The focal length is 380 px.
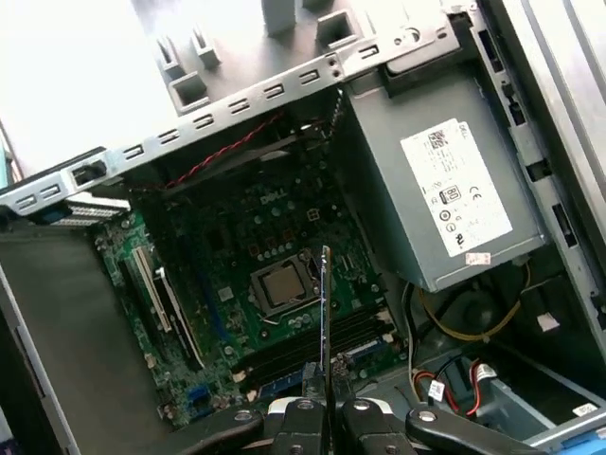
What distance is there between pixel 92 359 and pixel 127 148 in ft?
0.616

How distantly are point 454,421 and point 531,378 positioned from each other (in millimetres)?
249

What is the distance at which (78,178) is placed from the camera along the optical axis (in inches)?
8.45

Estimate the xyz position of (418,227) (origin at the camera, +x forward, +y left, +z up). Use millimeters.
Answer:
(229, -72, 3)

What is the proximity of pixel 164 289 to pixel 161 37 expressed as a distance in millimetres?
246

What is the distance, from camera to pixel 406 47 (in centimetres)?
21.6

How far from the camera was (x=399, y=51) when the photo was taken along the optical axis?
21.6cm

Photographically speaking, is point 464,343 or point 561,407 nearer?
point 561,407

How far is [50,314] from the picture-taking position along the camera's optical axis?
27.9 cm

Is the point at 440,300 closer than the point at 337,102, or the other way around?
the point at 337,102

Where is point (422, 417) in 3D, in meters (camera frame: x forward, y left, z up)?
(0.099, -0.032, -0.049)

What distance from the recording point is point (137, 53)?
38.2 cm

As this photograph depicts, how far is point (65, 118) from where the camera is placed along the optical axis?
0.383 meters

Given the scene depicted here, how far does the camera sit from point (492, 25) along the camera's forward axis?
0.218m

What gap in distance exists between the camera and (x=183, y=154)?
224mm

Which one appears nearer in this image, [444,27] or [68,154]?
[444,27]

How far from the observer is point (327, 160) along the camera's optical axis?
372 mm

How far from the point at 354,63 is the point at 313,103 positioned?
3.7 cm

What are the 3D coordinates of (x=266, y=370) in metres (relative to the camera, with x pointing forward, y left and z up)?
(0.364, 0.034, -0.134)

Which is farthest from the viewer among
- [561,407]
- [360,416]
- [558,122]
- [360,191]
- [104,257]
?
[104,257]

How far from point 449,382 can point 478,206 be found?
22.5 centimetres

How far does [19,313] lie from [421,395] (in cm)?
32.7

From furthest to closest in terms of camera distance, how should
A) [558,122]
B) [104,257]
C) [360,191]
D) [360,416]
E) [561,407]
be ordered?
1. [104,257]
2. [360,191]
3. [561,407]
4. [558,122]
5. [360,416]
